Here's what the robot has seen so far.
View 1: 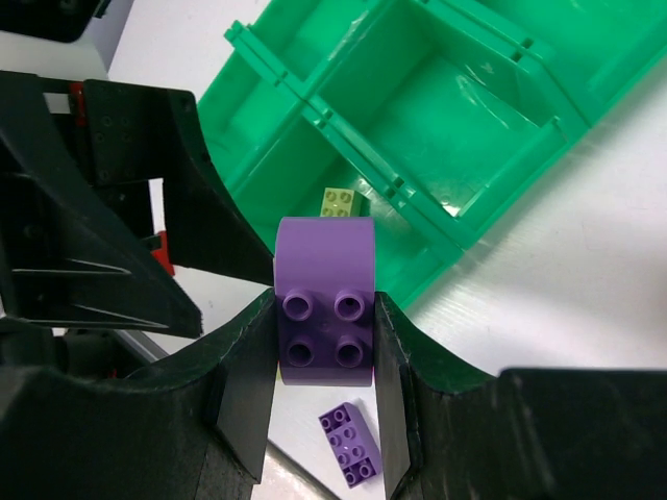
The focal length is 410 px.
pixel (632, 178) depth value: 29.3 cm
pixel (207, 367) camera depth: 7.8 cm
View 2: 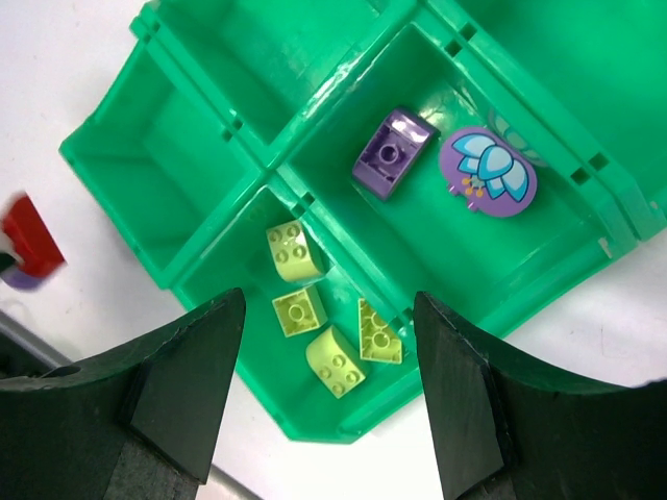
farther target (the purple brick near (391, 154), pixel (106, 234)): pixel (106, 234)
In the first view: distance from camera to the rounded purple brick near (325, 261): 13.5 cm
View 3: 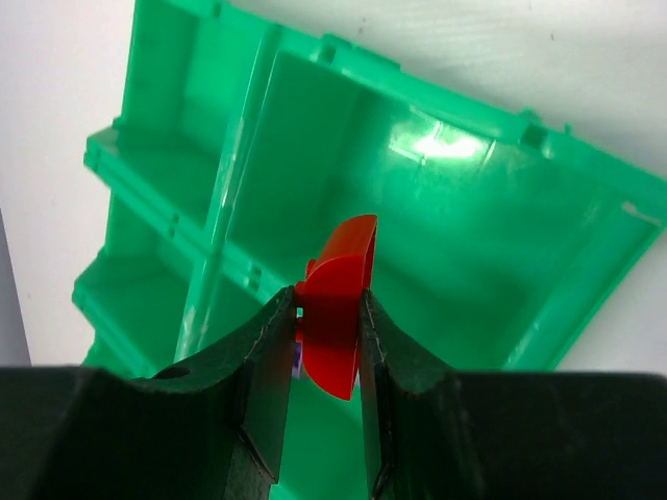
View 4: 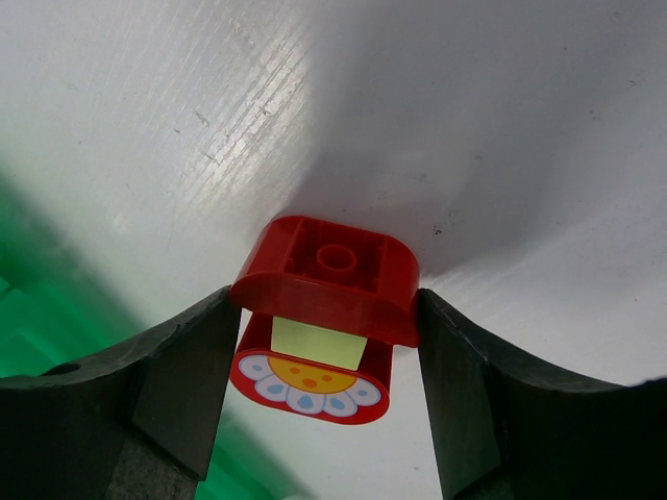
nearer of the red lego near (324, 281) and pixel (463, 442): pixel (463, 442)
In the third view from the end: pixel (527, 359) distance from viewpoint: 8.4 cm
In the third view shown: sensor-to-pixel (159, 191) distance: 24.4 cm
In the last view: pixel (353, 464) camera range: 24.8 cm
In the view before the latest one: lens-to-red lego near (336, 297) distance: 13.5 cm
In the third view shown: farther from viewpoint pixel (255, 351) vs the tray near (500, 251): the tray near (500, 251)
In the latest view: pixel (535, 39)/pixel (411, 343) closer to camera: pixel (535, 39)
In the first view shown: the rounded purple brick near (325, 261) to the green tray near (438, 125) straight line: 27.7 cm
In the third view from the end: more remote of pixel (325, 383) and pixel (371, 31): pixel (325, 383)
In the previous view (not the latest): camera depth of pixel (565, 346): 18.3 cm
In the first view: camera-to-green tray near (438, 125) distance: 36.9 cm
